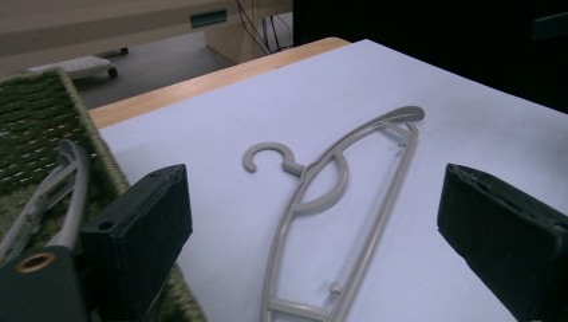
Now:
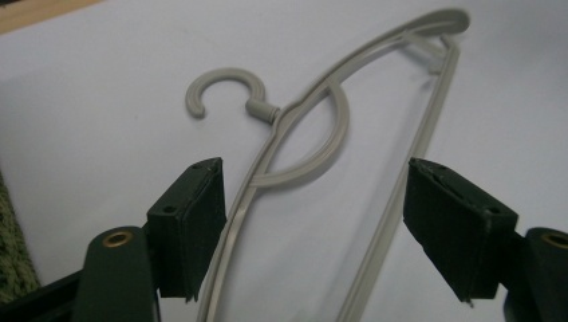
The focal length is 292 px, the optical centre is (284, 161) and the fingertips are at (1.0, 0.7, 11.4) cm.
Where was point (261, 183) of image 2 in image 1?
[296, 209]
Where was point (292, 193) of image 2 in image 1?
[314, 217]
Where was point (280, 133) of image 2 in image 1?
[306, 180]
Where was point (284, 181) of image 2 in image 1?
[310, 208]
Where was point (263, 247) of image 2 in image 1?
[299, 246]
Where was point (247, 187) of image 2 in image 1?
[287, 211]
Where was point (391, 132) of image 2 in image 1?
[375, 181]
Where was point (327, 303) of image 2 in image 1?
[340, 277]
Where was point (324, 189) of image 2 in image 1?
[335, 214]
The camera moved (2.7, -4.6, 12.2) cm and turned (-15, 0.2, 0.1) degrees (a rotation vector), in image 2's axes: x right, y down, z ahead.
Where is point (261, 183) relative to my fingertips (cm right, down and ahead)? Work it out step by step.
Same point in image 1: (296, 209)
Lens distortion: small
With the camera's turn undone = (296, 209) rotated by (15, -0.2, -0.1) degrees = (295, 132)
Shift in y = 132 - 183 = -51 px
Pixels from centre = 132 - 161 = -29 px
Depth = (focal length · move down - pixels from centre · move ahead) / shift = (292 · (-4.6) - (-29) · 12.2) / (-51) = (-1343.2 - (-353.8)) / (-51) = -989.4 / (-51) = 19.4 cm
Right of the camera = (x - centre x) · depth / focal length = (261 - 284) · 19.4 / 292 = -1.5 cm
Down from the camera = (y - centre y) · depth / focal length = (183 - 161) · 19.4 / 292 = 1.5 cm
Offset = (right, down, depth) - fingertips = (-1.5, 1.5, 19.4) - (1.0, 0.7, 11.4) = (-2.5, 0.8, 8.0) cm
Between the fingers? no
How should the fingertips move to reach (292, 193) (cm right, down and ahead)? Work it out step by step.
Same point in image 1: (314, 217)
Lens distortion: small
With the camera's turn undone = (314, 217) rotated by (15, -0.2, -0.1) degrees = (313, 140)
Shift in y = 140 - 193 = -53 px
Pixels from centre = 140 - 161 = -21 px
Depth = (focal length · move down - pixels from centre · move ahead) / shift = (292 · (-4.6) - (-21) · 12.2) / (-53) = (-1343.2 - (-256.2)) / (-53) = -1087 / (-53) = 20.5 cm
Right of the camera = (x - centre x) · depth / focal length = (292 - 284) · 20.5 / 292 = 0.6 cm
Down from the camera = (y - centre y) · depth / focal length = (193 - 161) · 20.5 / 292 = 2.2 cm
Offset = (right, down, depth) - fingertips = (0.6, 2.2, 20.5) - (1.0, 0.7, 11.4) = (-0.4, 1.5, 9.1) cm
Between the fingers? no
